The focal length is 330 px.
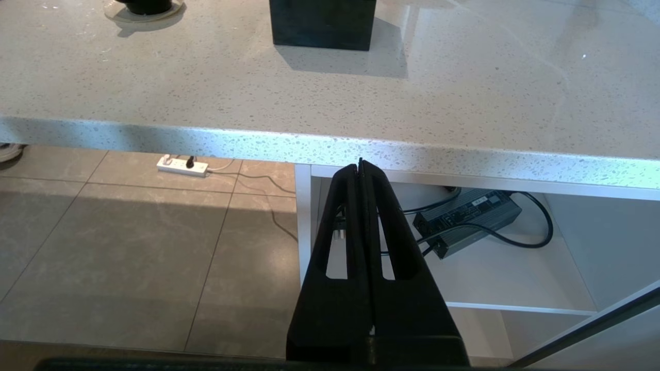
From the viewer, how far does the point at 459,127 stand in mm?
324

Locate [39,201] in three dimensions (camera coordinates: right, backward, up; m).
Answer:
(-1.144, -1.293, -0.068)

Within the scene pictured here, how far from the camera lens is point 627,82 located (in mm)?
382

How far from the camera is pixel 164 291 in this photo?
1126 mm

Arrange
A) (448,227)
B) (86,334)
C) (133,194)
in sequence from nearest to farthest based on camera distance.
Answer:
1. (448,227)
2. (86,334)
3. (133,194)

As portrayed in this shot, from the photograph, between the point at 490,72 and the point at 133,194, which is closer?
the point at 490,72

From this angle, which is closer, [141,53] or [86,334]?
[141,53]

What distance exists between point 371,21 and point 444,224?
421 millimetres

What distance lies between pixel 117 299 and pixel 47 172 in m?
0.711

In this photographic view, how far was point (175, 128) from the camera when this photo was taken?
1.011ft

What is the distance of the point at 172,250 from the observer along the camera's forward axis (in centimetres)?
121.5

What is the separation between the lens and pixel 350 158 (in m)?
0.324

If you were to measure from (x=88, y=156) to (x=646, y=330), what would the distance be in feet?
6.279

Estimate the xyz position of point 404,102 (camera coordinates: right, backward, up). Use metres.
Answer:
(0.076, -0.339, 0.084)

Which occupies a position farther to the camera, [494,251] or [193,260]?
[193,260]

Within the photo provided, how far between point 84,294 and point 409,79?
1.278m

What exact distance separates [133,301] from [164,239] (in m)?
0.235

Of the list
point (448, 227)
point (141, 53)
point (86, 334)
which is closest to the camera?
point (141, 53)

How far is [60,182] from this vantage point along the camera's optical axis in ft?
4.457

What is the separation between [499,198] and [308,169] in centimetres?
52.6

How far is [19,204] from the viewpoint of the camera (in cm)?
128.5

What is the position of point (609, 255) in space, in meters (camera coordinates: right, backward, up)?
(0.523, -0.609, -0.132)

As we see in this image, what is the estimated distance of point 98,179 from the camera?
1.374 meters
